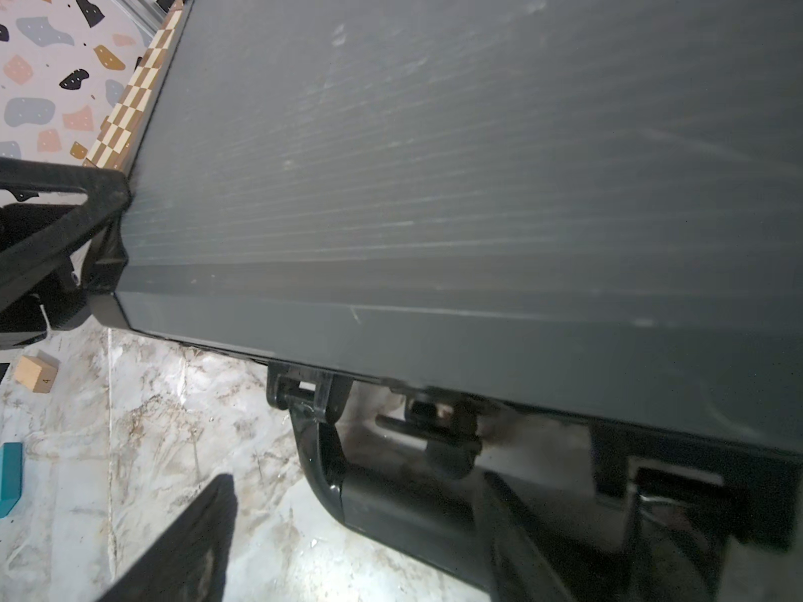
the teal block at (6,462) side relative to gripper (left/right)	Left.
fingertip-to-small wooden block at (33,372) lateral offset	Left: 34.9 centimeters.
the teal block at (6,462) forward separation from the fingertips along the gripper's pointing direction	16.9 centimeters.
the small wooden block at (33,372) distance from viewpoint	36.3 centimeters.
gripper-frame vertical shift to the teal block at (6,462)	Down: 20.2 centimeters.
